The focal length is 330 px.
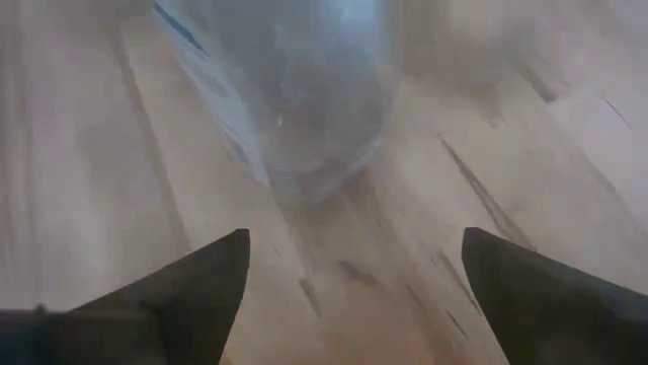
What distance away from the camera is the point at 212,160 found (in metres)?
0.194

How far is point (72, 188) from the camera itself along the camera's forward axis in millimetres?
189

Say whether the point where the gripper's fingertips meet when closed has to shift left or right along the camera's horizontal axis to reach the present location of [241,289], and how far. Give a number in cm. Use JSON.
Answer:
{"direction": "left", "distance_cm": 3.5}

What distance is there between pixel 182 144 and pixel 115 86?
0.065 m

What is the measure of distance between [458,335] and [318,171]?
0.111 m

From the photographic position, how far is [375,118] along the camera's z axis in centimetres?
20.0

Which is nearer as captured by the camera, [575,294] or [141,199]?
[575,294]

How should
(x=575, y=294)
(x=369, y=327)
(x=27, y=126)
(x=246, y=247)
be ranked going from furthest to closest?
1. (x=27, y=126)
2. (x=369, y=327)
3. (x=246, y=247)
4. (x=575, y=294)

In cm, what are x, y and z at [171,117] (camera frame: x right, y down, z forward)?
(-9.5, -4.2, 20.3)

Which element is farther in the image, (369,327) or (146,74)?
(146,74)

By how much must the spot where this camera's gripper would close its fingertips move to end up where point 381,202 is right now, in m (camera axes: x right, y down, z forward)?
(0.021, -0.008, 0.075)

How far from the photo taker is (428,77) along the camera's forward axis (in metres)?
0.208

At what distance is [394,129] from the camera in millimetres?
198

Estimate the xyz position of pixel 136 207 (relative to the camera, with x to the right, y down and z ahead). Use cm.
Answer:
(-10.7, 1.3, 18.6)

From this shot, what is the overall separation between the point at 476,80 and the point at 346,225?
0.125m

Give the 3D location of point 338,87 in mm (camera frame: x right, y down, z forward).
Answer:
(9, -61, 207)

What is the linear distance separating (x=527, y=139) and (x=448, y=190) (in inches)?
2.35

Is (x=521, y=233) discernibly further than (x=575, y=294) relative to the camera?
Yes

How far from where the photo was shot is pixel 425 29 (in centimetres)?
22.0

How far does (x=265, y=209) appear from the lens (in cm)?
18.4

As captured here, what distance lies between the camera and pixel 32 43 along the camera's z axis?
0.735ft

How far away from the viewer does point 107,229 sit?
0.182 metres

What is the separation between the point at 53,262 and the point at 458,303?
0.711 ft

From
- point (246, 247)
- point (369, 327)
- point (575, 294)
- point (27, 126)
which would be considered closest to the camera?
point (575, 294)

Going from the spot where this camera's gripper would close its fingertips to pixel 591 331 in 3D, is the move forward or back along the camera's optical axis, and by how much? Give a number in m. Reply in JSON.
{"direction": "back", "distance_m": 0.048}

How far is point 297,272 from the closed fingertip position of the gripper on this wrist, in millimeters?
74
